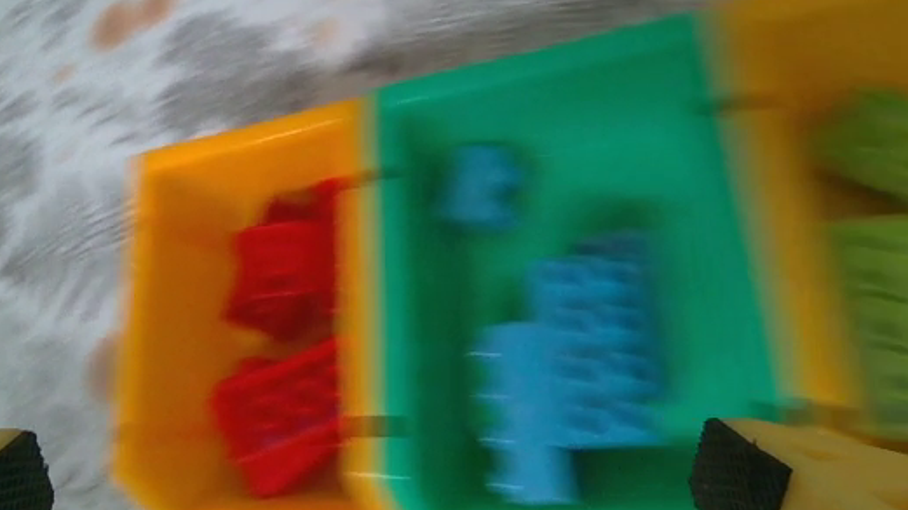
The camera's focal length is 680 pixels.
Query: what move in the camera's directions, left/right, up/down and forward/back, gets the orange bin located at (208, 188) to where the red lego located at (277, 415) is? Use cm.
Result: right: 3.9 centimetres, down: 9.1 centimetres, back: 5.1 centimetres
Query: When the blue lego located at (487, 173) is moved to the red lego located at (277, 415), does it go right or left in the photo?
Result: left
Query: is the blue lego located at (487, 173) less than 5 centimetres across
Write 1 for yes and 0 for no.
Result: 1
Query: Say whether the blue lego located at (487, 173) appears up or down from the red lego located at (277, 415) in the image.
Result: up
